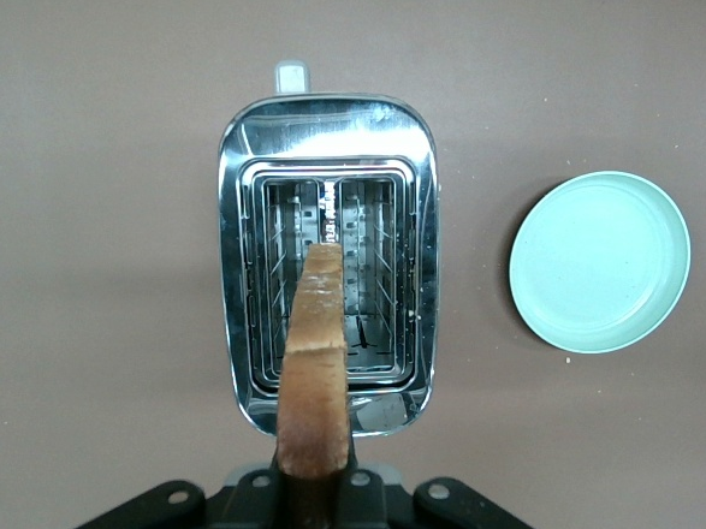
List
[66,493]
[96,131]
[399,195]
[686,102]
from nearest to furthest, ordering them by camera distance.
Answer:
[399,195], [96,131], [686,102], [66,493]

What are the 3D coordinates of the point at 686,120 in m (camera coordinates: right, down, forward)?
(0.358, -0.155, 0.501)

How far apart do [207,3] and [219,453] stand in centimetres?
48.4

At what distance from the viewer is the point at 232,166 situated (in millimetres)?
304

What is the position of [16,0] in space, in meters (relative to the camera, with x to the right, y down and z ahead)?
(-0.323, -0.253, 0.442)

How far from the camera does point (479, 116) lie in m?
0.488

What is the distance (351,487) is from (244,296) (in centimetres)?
22.0

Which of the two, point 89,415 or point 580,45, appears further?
point 89,415

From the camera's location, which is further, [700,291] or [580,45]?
[700,291]

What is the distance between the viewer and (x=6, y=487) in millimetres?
528

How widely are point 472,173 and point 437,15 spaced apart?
0.163 meters

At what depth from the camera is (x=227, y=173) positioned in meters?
0.305

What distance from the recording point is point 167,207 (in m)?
0.484

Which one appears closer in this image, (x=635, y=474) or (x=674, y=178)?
(x=674, y=178)

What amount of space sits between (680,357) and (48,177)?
0.731 m

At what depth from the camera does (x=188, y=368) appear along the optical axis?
1.691ft

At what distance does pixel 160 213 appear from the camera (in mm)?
484

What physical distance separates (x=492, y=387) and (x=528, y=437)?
0.080 meters

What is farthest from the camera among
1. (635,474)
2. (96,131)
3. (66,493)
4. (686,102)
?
(635,474)

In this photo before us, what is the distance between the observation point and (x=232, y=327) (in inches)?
12.71

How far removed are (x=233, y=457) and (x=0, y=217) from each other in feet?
1.185

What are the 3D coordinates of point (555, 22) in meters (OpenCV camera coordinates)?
(0.206, -0.248, 0.476)

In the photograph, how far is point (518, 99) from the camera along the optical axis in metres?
0.487
